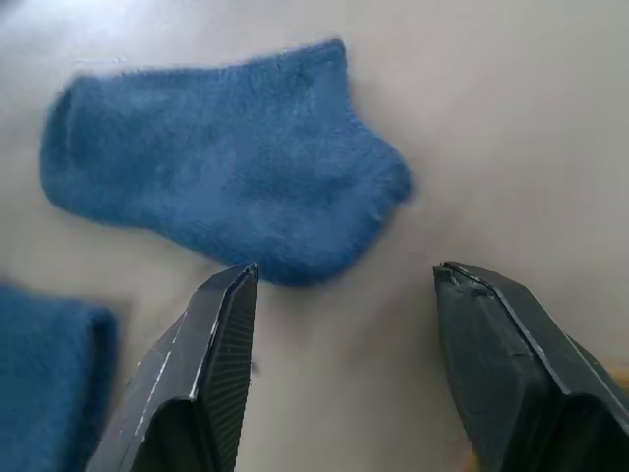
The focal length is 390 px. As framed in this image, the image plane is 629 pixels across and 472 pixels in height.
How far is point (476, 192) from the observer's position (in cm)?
11.8

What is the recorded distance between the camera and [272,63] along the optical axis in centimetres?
14.6

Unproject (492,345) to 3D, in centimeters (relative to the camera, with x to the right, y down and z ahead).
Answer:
(3.2, 1.9, 6.7)

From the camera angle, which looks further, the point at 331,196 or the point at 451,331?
the point at 331,196

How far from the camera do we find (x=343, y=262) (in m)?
0.11

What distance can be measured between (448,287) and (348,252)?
0.103ft

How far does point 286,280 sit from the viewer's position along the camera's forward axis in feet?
0.38

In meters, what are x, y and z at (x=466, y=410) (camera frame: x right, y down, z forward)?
(0.031, 0.035, 0.076)

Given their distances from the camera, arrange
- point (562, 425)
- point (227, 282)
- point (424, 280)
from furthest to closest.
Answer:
point (424, 280)
point (227, 282)
point (562, 425)

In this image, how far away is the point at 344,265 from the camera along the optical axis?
4.52 inches

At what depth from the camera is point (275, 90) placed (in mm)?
141

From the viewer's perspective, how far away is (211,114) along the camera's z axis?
148 mm

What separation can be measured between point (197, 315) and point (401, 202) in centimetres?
7.3

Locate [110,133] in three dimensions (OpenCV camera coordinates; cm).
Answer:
(-8.1, -4.2, 15.6)

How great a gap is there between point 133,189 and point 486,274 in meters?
0.13

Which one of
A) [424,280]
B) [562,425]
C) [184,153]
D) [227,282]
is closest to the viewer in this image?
[562,425]

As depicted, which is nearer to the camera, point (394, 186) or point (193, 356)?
point (193, 356)

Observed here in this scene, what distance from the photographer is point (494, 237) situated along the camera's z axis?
0.11m

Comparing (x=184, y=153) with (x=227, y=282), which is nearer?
(x=227, y=282)

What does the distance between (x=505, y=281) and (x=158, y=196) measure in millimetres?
118

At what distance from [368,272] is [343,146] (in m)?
0.04

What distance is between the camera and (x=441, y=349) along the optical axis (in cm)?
9.7

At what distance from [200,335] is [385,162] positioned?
0.259 ft
